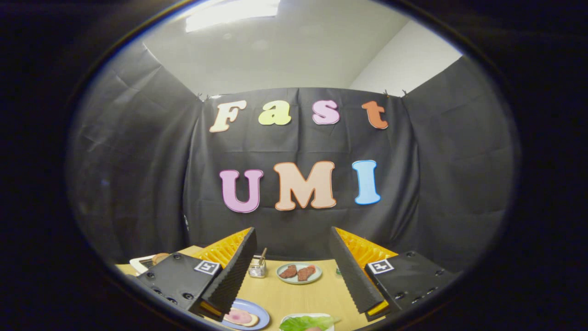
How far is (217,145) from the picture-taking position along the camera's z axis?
984 millimetres

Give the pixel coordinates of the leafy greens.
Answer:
(305, 322)

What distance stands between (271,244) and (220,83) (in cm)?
290.6

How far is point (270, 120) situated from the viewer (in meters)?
0.99

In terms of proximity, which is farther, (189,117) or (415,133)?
(189,117)

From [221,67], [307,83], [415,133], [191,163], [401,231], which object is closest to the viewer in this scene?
[401,231]

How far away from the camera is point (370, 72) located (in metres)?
1.57

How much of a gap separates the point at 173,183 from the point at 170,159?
20.9 centimetres

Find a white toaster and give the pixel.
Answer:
(142, 263)

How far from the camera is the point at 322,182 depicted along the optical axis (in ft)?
2.79

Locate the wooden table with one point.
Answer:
[298,296]

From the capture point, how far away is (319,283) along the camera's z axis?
18.00 inches

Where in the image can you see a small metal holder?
[257,267]

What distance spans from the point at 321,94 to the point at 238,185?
95.6cm

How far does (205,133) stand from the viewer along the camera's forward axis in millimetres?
1023

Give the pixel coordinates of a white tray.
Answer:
(287, 318)

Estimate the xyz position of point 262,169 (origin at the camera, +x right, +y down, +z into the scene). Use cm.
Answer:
(-21.7, -0.9, 90.8)

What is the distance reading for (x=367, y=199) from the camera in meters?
0.79

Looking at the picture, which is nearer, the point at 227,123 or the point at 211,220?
the point at 211,220

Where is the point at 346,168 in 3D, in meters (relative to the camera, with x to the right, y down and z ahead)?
(0.284, -0.018, 0.856)

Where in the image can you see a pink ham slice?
(240, 316)

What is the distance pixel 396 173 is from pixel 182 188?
148.3 centimetres

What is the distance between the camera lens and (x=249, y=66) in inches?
71.35
